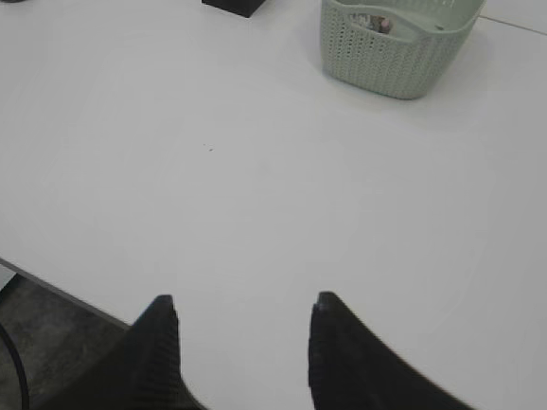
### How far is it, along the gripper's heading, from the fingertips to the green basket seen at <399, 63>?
Approximately 38.1 centimetres.

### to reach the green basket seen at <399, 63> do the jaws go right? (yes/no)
Yes.

